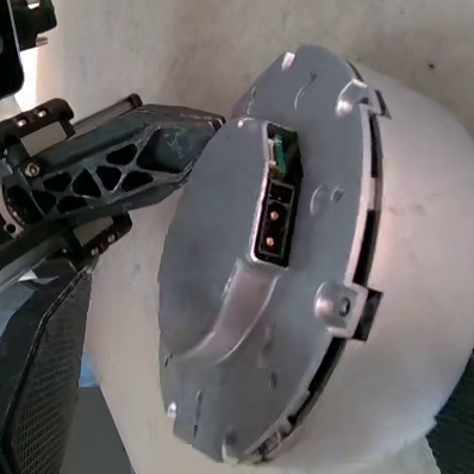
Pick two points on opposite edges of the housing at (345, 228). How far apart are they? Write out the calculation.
Real size ≈ 6.7 cm
Opposite edges: (245, 462), (405, 89)
Size in pixels = √((405 − 245)² + (462 − 89)²) = 406 px
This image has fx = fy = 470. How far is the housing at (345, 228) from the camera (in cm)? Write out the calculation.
Depth = focal length × real size ÷ size in pixels = 470 × 6.7 ÷ 406 = 7.8 cm
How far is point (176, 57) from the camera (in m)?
0.227
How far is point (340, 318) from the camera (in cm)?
6.4
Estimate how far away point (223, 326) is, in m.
0.085
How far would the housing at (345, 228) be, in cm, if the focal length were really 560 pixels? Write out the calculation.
Depth = focal length × real size ÷ size in pixels = 560 × 6.7 ÷ 406 = 9.2 cm
